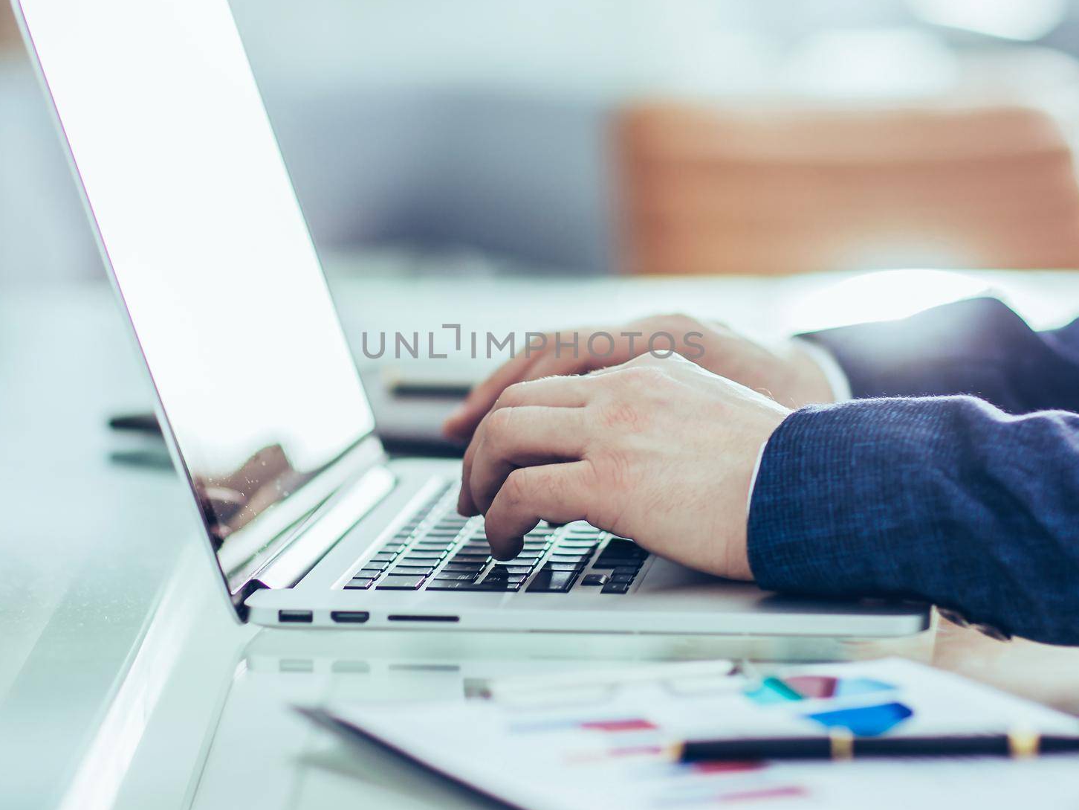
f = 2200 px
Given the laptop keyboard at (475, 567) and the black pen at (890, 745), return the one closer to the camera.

the black pen

